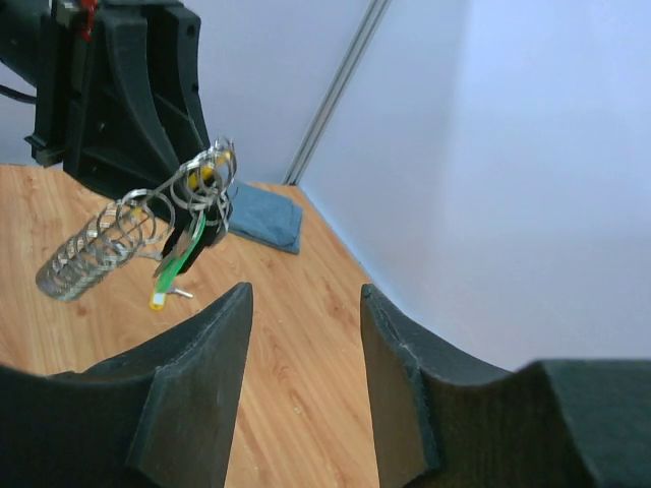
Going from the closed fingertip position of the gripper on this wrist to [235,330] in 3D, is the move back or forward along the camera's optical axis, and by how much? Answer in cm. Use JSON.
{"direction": "back", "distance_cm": 3.0}

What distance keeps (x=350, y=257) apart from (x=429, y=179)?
26.6cm

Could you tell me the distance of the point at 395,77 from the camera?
0.899 metres

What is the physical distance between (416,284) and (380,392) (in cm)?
79.7

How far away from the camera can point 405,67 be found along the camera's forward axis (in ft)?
2.878

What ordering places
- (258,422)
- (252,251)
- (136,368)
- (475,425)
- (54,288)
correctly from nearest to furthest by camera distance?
(475,425)
(136,368)
(54,288)
(258,422)
(252,251)

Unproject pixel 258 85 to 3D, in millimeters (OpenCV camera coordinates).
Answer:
(-147, -360, 911)

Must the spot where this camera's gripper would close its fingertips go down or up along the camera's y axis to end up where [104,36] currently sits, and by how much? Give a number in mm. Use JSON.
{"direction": "up", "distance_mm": 112}

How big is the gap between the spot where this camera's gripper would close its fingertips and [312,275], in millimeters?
696

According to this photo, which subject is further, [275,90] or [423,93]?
[275,90]

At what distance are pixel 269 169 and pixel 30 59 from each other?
0.907m

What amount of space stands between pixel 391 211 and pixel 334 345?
35.7 cm

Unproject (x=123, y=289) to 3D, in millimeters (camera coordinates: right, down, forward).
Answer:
(-303, 73, 600)

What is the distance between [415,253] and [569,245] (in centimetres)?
30.2

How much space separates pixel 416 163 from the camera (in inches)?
34.08

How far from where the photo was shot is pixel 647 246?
578 mm

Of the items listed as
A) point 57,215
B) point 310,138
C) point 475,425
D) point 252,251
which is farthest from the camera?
point 310,138

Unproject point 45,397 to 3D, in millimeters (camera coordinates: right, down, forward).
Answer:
(-30, 17, 42)

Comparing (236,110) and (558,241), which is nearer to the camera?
(558,241)

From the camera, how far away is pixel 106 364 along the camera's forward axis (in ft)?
0.248

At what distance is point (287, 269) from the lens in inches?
32.26

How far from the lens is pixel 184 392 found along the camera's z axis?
0.076 meters

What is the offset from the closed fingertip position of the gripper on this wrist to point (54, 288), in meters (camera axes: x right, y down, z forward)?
(-0.121, 0.003, 0.038)

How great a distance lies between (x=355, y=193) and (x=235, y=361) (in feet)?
2.956

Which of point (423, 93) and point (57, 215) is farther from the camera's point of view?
point (423, 93)

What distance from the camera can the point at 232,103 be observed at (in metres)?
0.903

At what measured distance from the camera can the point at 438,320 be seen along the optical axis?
2.735 ft
